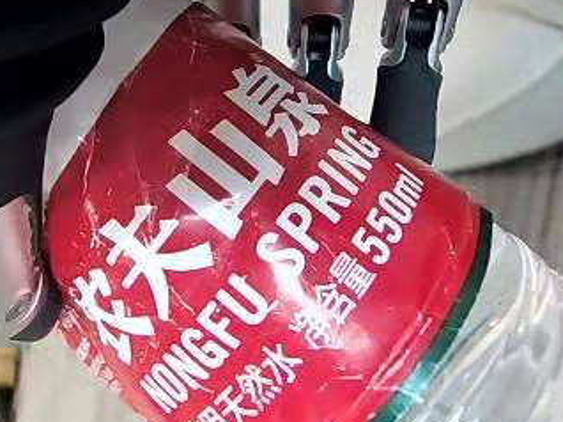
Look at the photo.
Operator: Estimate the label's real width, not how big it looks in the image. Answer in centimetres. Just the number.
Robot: 6.5
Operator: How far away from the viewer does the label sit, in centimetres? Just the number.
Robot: 8.2
